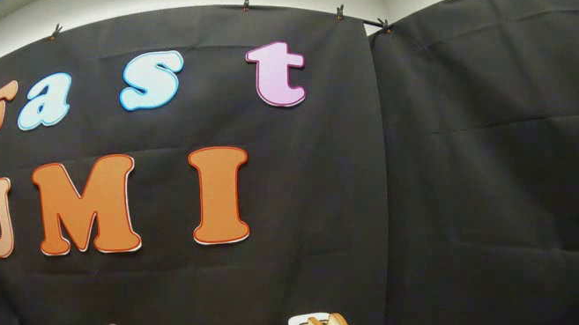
[request] How much larger is the depth of point <77, 183> than that of point <523, 137>? Roughly is fine.
[reply] 0.11 m
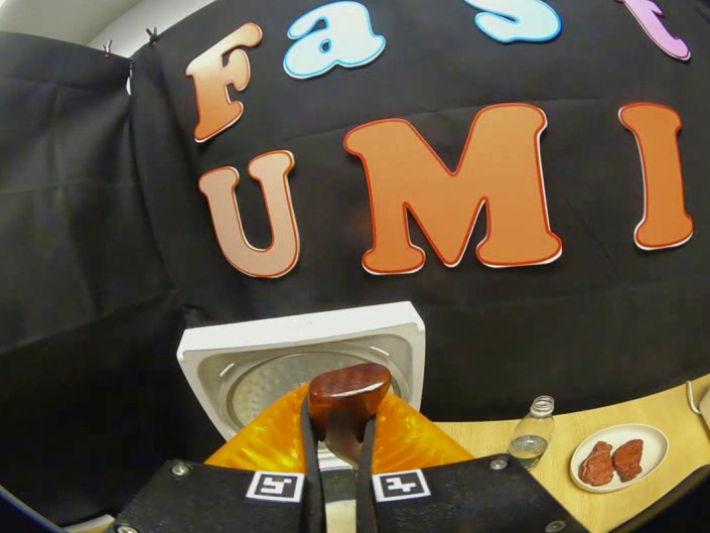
[request] How much larger is the depth of point <339, 180> than that of point <481, 108>? Roughly is fine.
[reply] 0.12 m
